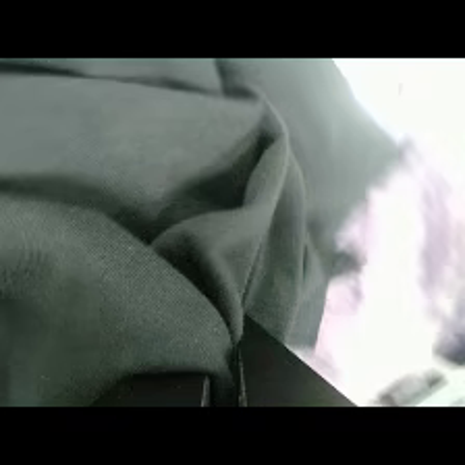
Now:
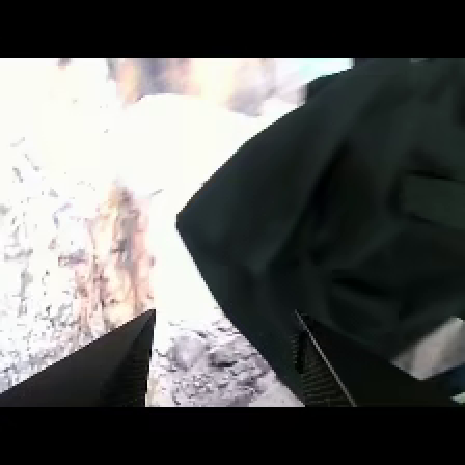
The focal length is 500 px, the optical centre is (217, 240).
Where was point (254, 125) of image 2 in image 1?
out of view
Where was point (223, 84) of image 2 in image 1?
out of view
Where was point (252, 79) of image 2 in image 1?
out of view
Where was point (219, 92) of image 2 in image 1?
out of view
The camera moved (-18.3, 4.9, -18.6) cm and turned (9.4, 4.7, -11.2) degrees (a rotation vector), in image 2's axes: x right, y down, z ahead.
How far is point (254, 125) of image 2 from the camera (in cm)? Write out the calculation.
Same point in image 1: out of view, so can't triangulate
Depth by eye ≈ 32.1 cm
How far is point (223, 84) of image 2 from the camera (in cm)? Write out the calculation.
Same point in image 1: out of view, so can't triangulate
Depth by eye ≈ 30.6 cm
